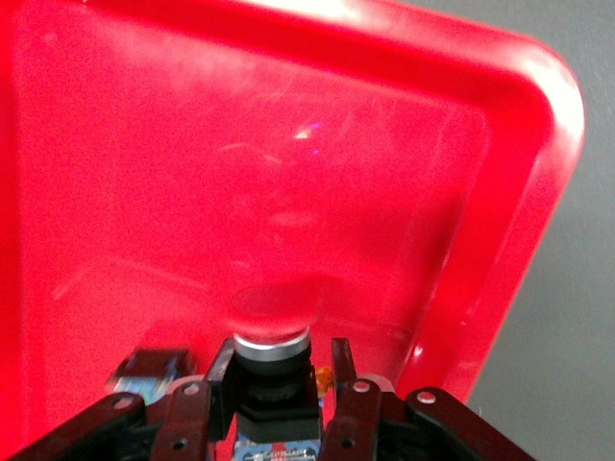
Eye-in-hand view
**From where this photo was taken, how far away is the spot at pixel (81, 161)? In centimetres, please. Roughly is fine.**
18 centimetres

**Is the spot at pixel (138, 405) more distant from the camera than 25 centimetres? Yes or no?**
no

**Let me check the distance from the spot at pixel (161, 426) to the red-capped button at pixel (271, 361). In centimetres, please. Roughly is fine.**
4 centimetres

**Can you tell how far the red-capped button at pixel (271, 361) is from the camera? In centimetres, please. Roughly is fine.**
13 centimetres

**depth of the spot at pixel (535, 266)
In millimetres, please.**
192 millimetres

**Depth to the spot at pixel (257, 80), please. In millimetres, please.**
168 millimetres

